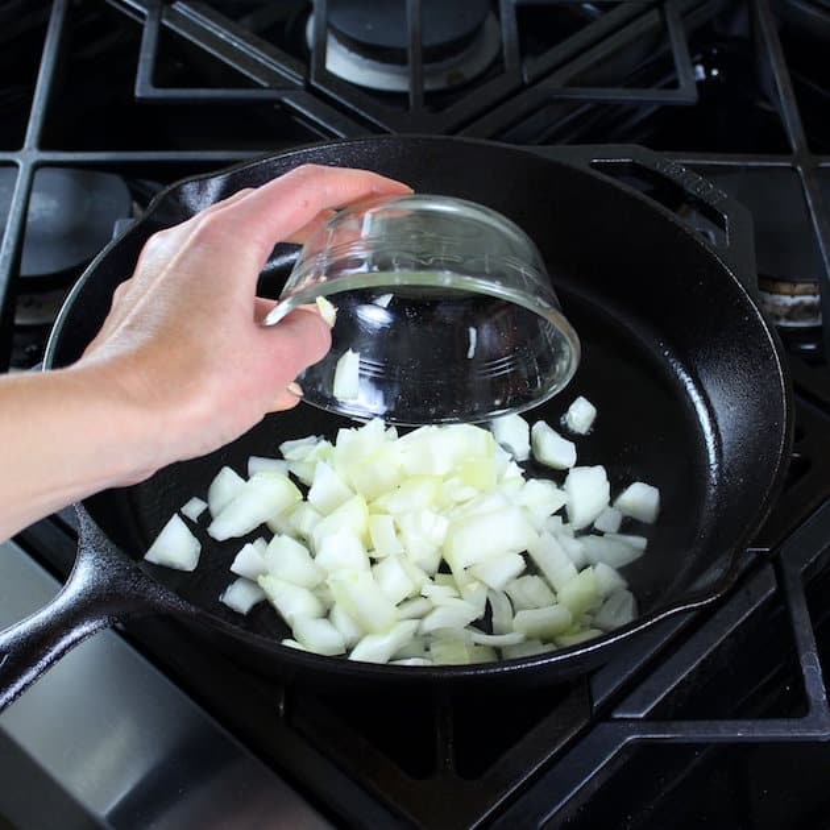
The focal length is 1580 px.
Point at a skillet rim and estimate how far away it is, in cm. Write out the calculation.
Pixel: (502, 665)
Endpoints: (49, 349), (781, 481)
Apparent span = √((781 - 49)² + (481 - 349)²) = 744 px
Real span ≈ 25.1 cm
Distance from the camera = focal length · real span / apparent span = 1580 · 25.1 / 744 = 53.3 cm
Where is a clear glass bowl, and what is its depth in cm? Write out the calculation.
Pixel: (432, 312)
Endpoints: (295, 265), (577, 362)
Apparent span = √((577 - 295)² + (362 - 265)²) = 298 px
Real span ≈ 12.1 cm
Distance from the camera = focal length · real span / apparent span = 1580 · 12.1 / 298 = 64.2 cm
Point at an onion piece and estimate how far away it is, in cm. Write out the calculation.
Pixel: (253, 506)
Endpoints: (208, 534), (291, 482)
Apparent span = √((291 - 208)² + (534 - 482)²) = 98 px
Real span ≈ 3.9 cm
Distance from the camera = focal length · real span / apparent span = 1580 · 3.9 / 98 = 62.9 cm
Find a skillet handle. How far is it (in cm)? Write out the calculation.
Pixel: (692, 195)
Endpoints: (547, 148), (752, 248)
Apparent span = √((752 - 547)² + (248 - 148)²) = 228 px
Real span ≈ 10.1 cm
Distance from the camera = focal length · real span / apparent span = 1580 · 10.1 / 228 = 70.0 cm
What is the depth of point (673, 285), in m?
0.701
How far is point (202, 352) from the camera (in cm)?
52.5
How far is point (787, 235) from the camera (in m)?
0.734
